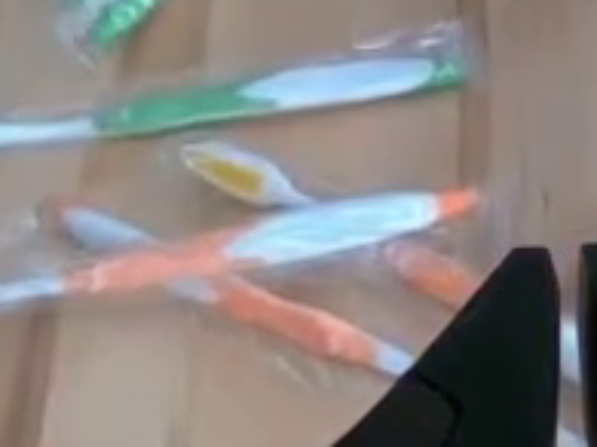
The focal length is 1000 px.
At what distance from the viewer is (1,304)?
0.322 meters

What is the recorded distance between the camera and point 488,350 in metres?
0.077

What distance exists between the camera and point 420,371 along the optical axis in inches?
2.93

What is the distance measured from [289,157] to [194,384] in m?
0.072

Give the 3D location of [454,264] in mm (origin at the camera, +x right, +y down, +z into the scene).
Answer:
(45, 12, 284)

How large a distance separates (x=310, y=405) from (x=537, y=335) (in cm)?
20.6

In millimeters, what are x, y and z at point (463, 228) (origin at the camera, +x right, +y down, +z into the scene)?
(49, 1, 287)

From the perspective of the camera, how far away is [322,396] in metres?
0.281

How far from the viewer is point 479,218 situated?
28.7 centimetres

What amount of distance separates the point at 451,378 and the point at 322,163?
0.779 feet

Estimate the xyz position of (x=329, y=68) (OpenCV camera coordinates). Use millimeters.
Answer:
(11, -50, 321)

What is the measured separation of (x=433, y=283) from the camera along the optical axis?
0.930 feet

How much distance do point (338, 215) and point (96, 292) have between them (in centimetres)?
7.6

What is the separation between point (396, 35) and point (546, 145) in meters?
0.064

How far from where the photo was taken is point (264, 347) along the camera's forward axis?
0.956 feet

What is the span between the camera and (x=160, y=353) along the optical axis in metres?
0.301

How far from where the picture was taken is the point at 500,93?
300 mm
